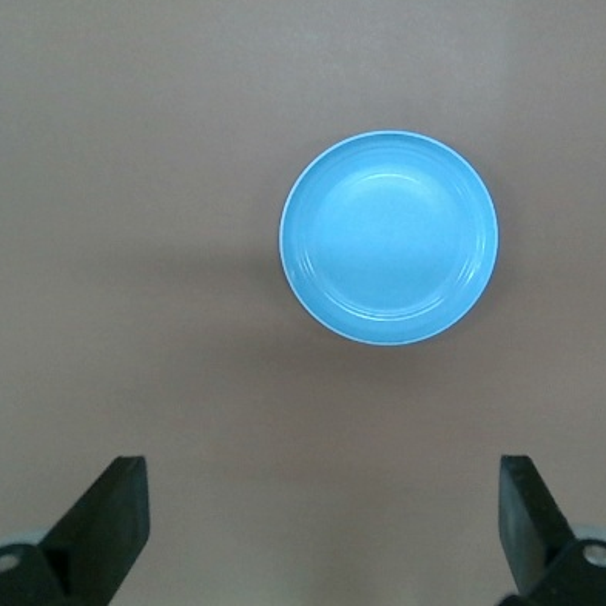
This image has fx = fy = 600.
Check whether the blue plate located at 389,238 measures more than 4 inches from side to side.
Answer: yes
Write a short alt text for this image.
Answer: Overhead view of a blue plate on a plain surface in front of an open robot gripper.
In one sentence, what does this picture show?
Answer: A round blue plate sits on a plain greyish-brown surface, seen from above, with two dark gripper fingers at the bottom corners of the view.
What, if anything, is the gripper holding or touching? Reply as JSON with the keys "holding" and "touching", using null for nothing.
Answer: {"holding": null, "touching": null}
